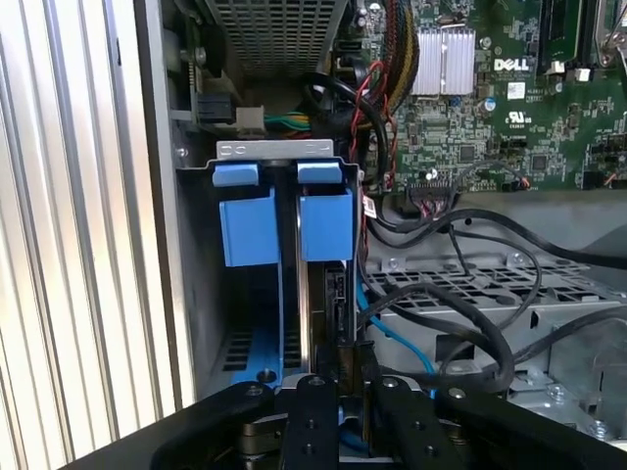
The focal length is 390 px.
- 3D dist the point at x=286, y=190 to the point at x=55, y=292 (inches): 9.6
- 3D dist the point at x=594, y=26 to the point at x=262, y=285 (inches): 12.1
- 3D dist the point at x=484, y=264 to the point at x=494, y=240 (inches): 0.8
